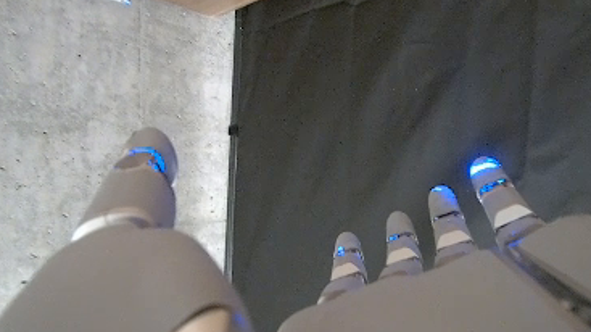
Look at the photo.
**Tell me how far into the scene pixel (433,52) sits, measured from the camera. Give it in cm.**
54.4 cm.

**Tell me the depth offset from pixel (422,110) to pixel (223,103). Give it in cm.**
About 43.6 cm further away.

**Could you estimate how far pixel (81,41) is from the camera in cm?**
Around 80.0 cm.

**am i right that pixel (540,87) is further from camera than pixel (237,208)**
No.

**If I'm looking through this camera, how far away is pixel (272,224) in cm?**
81.6 cm from the camera.

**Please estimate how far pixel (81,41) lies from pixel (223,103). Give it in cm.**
Just about 33.4 cm.

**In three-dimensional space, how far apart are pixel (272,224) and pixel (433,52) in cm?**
That's roughly 47.2 cm.

